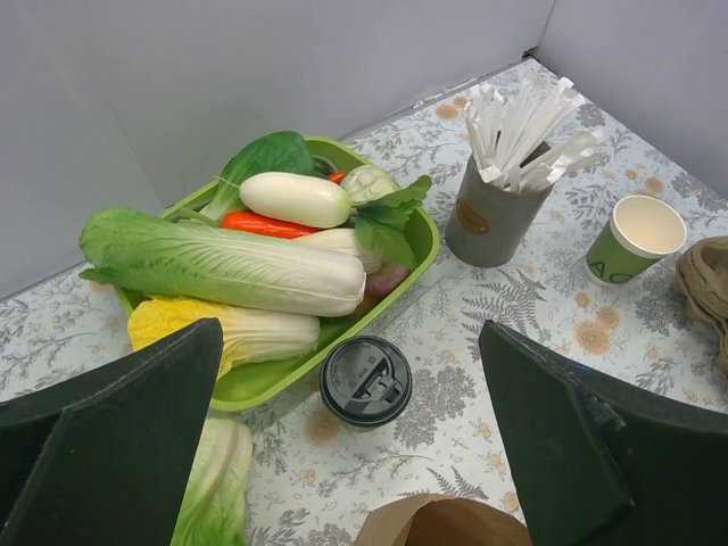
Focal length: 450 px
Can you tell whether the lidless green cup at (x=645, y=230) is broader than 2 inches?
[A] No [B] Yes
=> B
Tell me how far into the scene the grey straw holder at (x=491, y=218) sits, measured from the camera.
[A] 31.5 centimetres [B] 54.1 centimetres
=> B
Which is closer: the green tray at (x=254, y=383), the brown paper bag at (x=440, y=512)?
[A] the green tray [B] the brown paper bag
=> B
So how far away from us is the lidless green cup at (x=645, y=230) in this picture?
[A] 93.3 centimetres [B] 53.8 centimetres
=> B
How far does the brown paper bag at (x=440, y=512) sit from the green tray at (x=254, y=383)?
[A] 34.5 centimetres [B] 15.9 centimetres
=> A
